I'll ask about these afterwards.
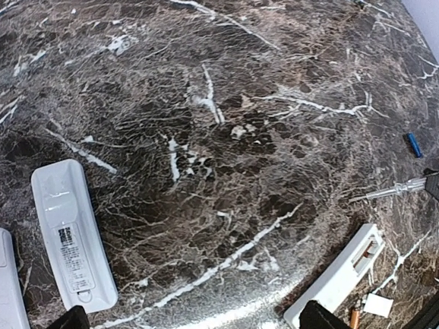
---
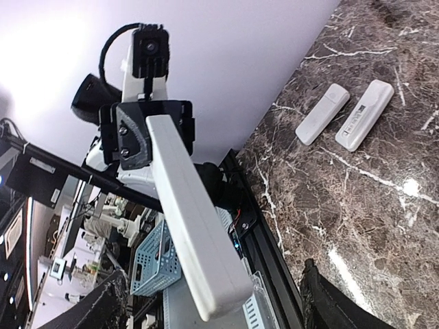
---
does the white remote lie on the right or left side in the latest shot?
right
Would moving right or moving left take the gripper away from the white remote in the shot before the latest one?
right
